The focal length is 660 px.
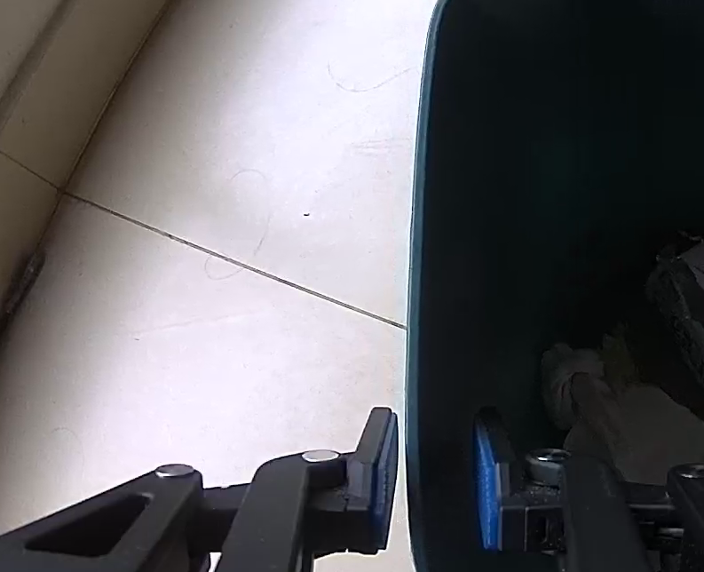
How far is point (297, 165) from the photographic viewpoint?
1.441 ft

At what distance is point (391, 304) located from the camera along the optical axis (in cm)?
39.0

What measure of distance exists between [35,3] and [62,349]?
267 millimetres

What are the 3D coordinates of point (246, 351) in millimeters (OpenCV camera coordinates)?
(-67, 41, 414)

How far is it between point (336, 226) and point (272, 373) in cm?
10.0

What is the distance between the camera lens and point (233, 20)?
49.9 centimetres

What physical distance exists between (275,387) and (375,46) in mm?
242

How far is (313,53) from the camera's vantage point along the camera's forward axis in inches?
18.17

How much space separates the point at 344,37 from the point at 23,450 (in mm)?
395

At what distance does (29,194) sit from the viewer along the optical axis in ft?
1.63

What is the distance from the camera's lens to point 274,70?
1.538 feet

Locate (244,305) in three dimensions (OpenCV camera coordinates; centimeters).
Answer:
(-7.0, 1.2, 42.4)

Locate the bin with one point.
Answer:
[432, 242]

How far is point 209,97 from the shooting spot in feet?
1.58

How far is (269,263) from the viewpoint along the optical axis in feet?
1.40
